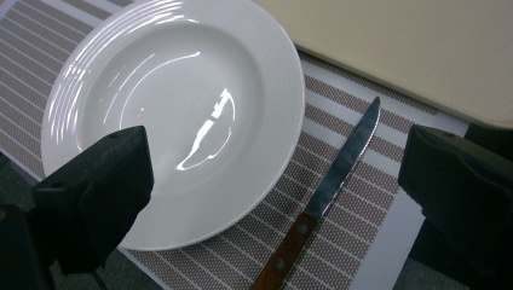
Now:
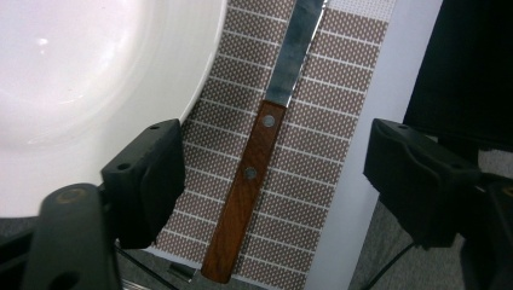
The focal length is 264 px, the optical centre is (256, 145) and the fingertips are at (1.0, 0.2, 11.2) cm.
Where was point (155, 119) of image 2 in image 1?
[228, 205]
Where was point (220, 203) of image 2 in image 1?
[250, 282]
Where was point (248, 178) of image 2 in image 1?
[277, 268]
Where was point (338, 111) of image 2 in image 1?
[355, 235]
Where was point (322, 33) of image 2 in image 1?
[353, 176]
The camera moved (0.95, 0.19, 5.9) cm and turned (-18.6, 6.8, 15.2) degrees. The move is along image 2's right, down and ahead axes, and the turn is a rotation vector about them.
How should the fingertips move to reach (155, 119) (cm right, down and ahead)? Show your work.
Same point in image 1: (228, 205)
Lens distortion: small
Without the rotation = (228, 205) rotated by (18.6, -6.8, -15.2) degrees = (202, 129)
Parallax in x = 202 - 155 = 47 px
Pixels from centre = 202 - 256 = -54 px
Depth = (focal length * move right - pixels from centre * move ahead) / parallax = (264 * 0.95 - (-54) * 5.9) / 47 = (250.8 - (-318.6)) / 47 = 569.4 / 47 = 12.1 cm
Right of the camera = (x - centre x) * depth / focal length = (155 - 256) * 12.1 / 264 = -4.6 cm
Down from the camera = (y - centre y) * depth / focal length = (119 - 145) * 12.1 / 264 = -1.2 cm
From the fingertips = (right, down, depth) - fingertips = (-4.6, -1.2, 12.1) - (1.0, 0.2, 11.2) = (-5.6, -1.4, 0.9) cm
If I closed now, would that point be between the fingertips? no
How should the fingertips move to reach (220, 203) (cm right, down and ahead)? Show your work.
Same point in image 1: (250, 282)
Lens distortion: small
Without the rotation = (250, 282) rotated by (18.6, -6.8, -15.2) degrees = (243, 188)
Parallax in x = 243 - 220 = 23 px
Pixels from centre = 243 - 256 = -13 px
Depth = (focal length * move right - pixels from centre * move ahead) / parallax = (264 * 0.95 - (-13) * 5.9) / 23 = (250.8 - (-76.7)) / 23 = 327.5 / 23 = 14.2 cm
Right of the camera = (x - centre x) * depth / focal length = (220 - 256) * 14.2 / 264 = -1.9 cm
Down from the camera = (y - centre y) * depth / focal length = (203 - 145) * 14.2 / 264 = 3.1 cm
From the fingertips = (right, down, depth) - fingertips = (-1.9, 3.1, 14.2) - (1.0, 0.2, 11.2) = (-2.9, 2.9, 3.0) cm
If I closed now, would that point be between the fingertips? no
